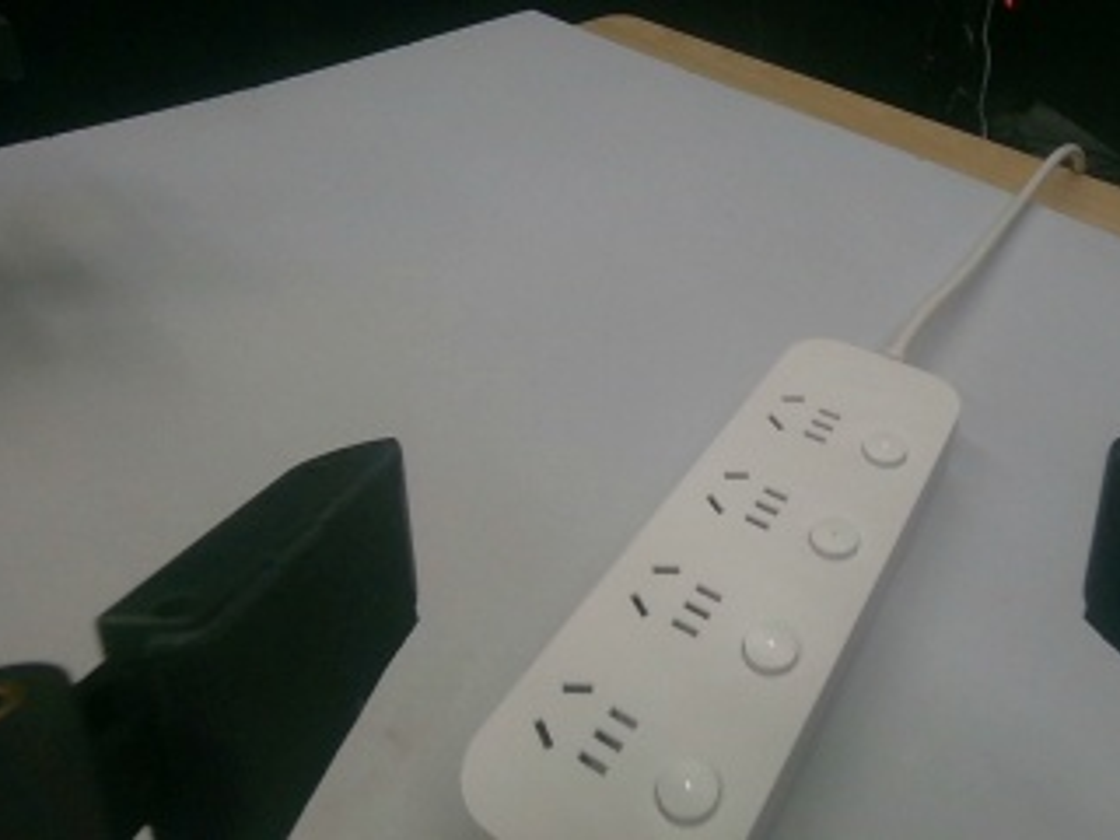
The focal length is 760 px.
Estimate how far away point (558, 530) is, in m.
0.27
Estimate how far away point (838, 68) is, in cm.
204.5
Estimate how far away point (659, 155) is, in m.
0.47
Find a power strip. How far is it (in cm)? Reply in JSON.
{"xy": [733, 593], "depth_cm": 21.2}
